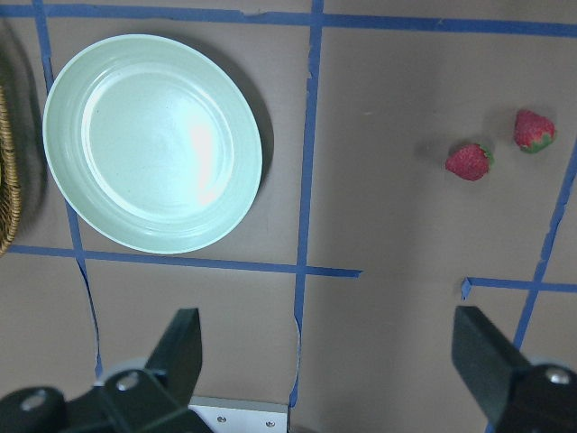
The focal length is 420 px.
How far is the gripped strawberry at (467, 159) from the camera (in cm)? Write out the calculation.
True span ~ 3.2 cm
Edges: (454, 152), (488, 171)
Apparent span = sqrt((488 - 454)**2 + (171 - 152)**2) = 39 px
Depth = focal length * true span / apparent span = 420 * 3.2 / 39 = 34.5 cm
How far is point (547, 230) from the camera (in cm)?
40.0
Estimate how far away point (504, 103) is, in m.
0.358
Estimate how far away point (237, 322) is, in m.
0.467
